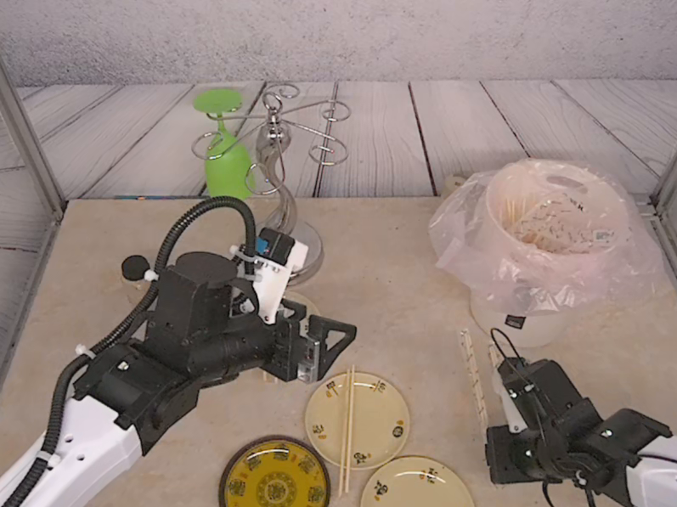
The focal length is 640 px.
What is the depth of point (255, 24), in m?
1.00
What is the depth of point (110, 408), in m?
0.51
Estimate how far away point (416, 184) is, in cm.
124.5
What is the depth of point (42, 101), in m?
1.10
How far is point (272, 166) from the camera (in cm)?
99.1
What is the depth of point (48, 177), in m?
1.21
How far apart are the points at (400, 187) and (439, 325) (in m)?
0.32
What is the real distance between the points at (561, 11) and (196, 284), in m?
0.76
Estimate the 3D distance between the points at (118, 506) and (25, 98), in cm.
68.9
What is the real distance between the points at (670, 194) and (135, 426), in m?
1.12
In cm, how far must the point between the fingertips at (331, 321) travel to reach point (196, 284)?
22.5
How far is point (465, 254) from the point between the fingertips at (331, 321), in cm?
25.5
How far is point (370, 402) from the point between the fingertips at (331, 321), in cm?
26.3
